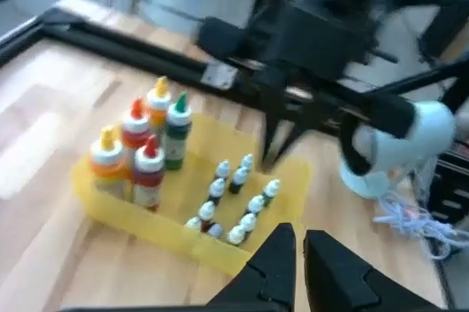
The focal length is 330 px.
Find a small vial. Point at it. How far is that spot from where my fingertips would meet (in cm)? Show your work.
Where the fingertips would meet: at (303, 239), depth ≈ 11.0 cm
Small vial: at (240, 177), depth ≈ 45.9 cm
Ahead = object depth - fingertip depth = 45.9 - 11.0 = 34.9 cm
Right of the fingertips ≈ -5.6 cm
Down from the fingertips ≈ -2.6 cm
Total distance = √(ahead² + right² + down²) = √(34.9² + (-5.6)² + (-2.6)²) = 35.4 cm
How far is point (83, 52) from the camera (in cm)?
57.4
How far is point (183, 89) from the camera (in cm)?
60.0
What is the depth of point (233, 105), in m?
0.621
